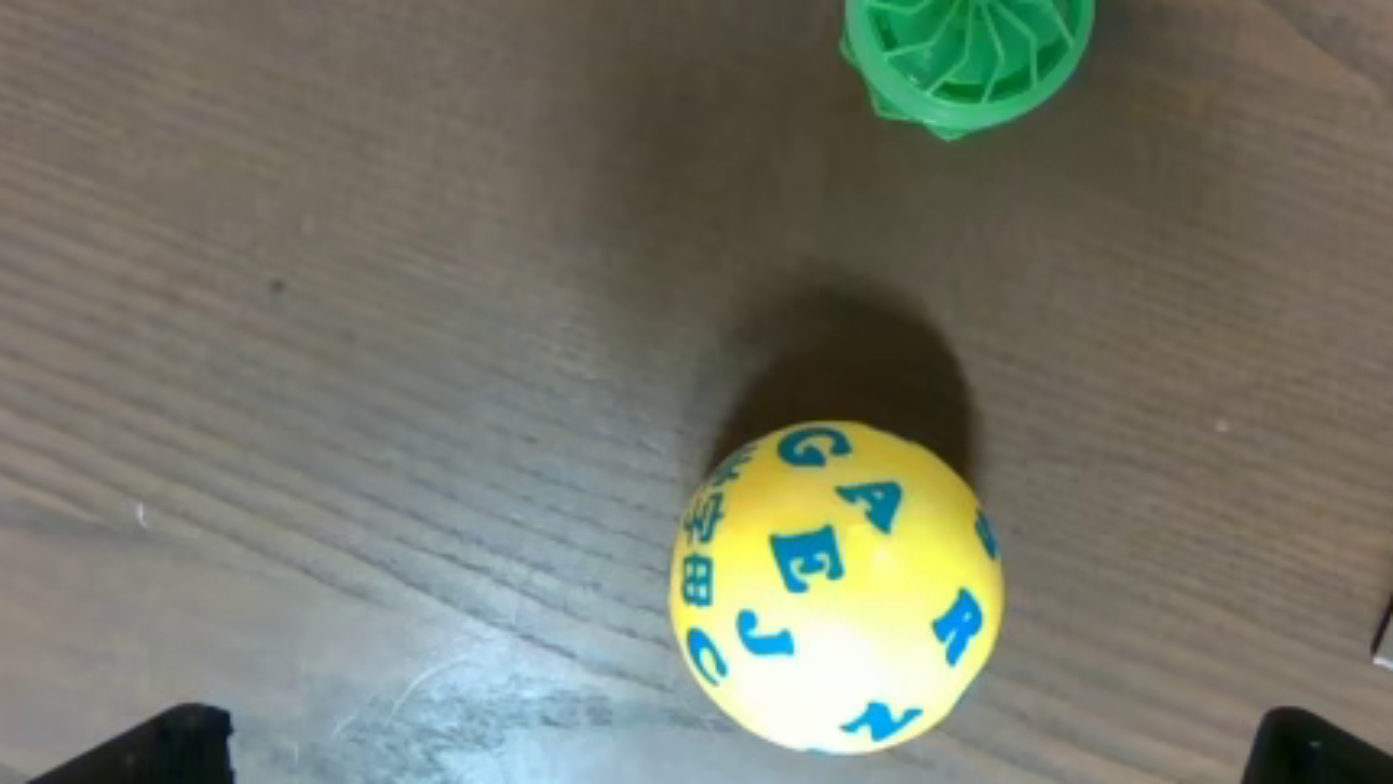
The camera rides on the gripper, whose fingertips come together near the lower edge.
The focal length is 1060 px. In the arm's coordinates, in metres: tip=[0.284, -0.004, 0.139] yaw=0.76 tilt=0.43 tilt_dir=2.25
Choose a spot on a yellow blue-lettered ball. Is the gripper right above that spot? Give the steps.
Yellow blue-lettered ball: at (834, 552)
Spot straight below the gripper: (697, 562)
Gap right in the picture: about 0.025 m
Gap up in the picture: about 0.004 m
Picture right, in the arm's axes = (cos(yaw), sin(yaw)) = (cos(0.76), sin(0.76)) = (0.725, 0.689)
Picture up, in the arm's axes = (-sin(yaw), cos(yaw)) = (-0.689, 0.725)
Move = gap right * picture right + gap up * picture up = 0.025 * (0.725, 0.689) + 0.004 * (-0.689, 0.725) = (0.015, 0.020) m
New position = tip + move = (0.284, -0.004) + (0.015, 0.020) = (0.299, 0.016) m
Distance to move = sqrt(0.015^2 + 0.020^2) = 0.025 m
Lined up (within 0.02 m)? 0.025 >= 0.02, so no
